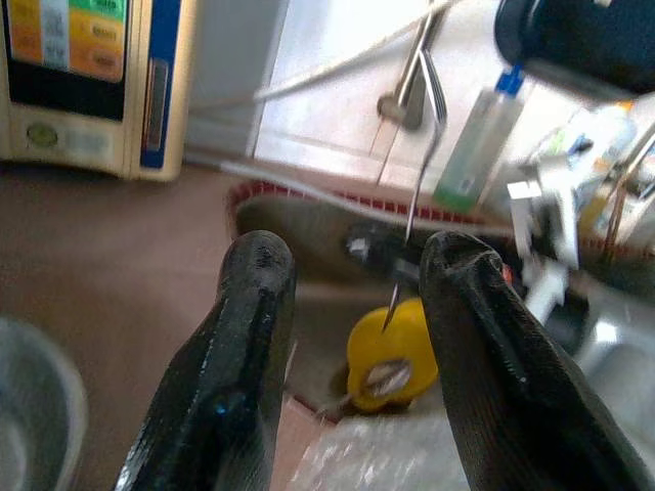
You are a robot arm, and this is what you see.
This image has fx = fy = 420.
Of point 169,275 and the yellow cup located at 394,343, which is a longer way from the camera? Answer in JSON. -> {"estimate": "yellow cup located at 394,343"}
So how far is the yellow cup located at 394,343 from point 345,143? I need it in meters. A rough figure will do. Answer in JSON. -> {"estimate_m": 0.27}
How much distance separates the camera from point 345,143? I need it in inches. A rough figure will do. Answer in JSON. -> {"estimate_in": 22}
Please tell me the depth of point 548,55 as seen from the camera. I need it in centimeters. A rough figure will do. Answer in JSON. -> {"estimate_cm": 53}
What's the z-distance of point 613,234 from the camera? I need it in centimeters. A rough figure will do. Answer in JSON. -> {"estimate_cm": 75}
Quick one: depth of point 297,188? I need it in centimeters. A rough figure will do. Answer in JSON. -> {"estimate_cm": 49}
